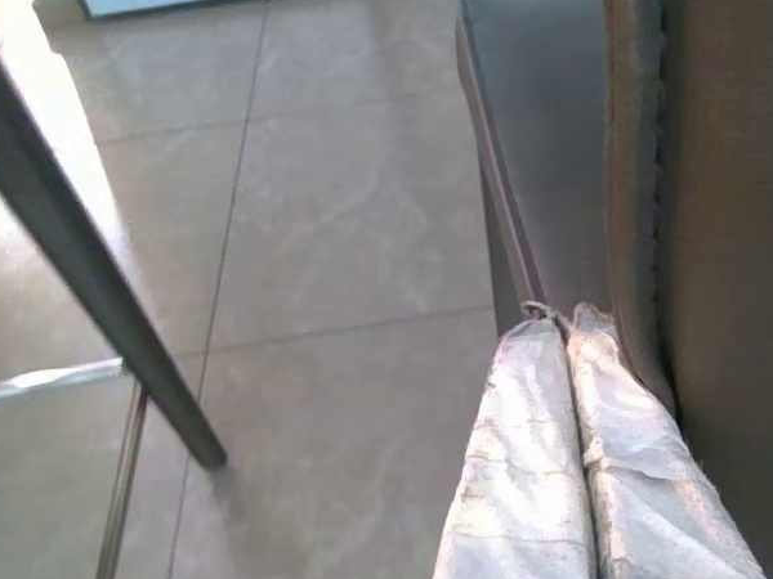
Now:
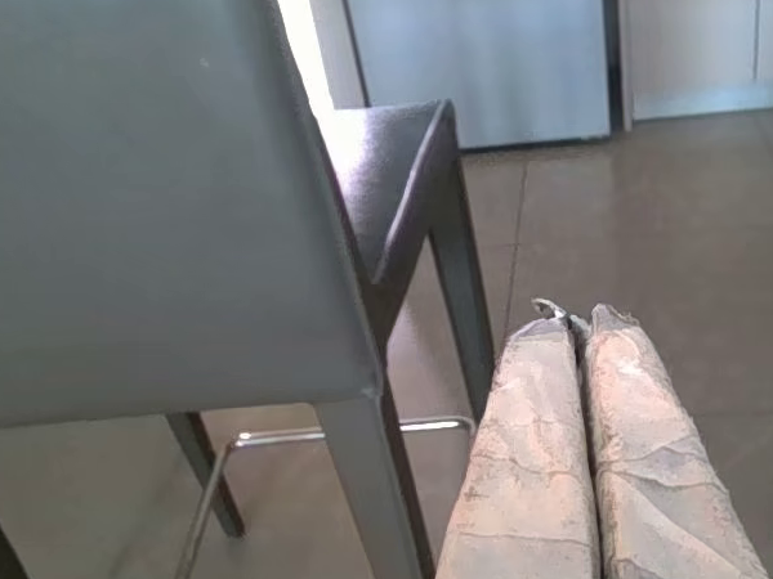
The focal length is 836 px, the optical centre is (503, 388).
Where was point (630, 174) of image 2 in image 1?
[386, 22]
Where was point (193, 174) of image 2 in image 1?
out of view
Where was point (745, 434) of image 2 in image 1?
[482, 330]
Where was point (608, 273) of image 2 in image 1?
[353, 148]
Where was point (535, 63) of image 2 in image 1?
out of view
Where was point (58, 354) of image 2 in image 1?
out of view
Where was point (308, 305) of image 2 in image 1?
out of view
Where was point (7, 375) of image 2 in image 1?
out of view
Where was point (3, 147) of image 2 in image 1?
out of view
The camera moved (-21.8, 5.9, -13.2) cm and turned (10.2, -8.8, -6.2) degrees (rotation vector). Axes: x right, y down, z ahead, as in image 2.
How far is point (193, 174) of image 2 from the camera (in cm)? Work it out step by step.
Match in image 1: out of view, so can't triangulate
Depth by eye ≈ 40.6 cm
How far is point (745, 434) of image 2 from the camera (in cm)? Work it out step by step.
Match in image 1: (482, 330)
Lens distortion: small
Corrected for the turn = (482, 330) rotated by (-10.2, 8.8, 6.2) degrees = (610, 485)
Disparity in x = 610 - 745 = -135 px
Pixels from centre = 610 - 503 = 107 px
Depth = (focal length * move right - pixels from centre * move ahead) / disparity = (836 * (-21.8) - 107 * (-13.2)) / (-135) = (-18224.8 - (-1412.4)) / (-135) = -16812.4 / (-135) = 124.5 cm
